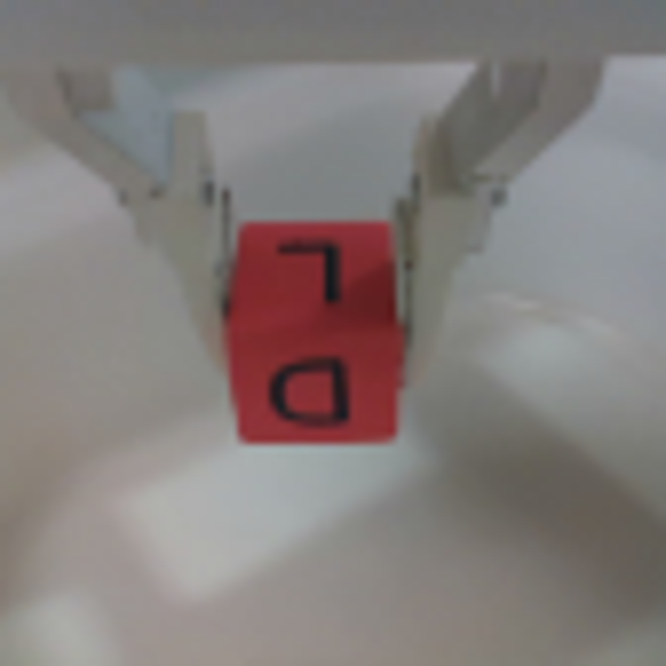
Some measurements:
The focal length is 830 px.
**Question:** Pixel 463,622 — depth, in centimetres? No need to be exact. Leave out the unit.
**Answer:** 18

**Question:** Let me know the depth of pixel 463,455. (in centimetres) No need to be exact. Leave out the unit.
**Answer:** 20

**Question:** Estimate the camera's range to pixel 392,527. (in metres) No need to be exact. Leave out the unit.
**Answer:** 0.19

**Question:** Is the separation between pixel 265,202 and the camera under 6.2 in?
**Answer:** no

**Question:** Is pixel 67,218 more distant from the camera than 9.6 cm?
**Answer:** yes

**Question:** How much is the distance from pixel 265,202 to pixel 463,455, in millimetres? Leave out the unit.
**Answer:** 88

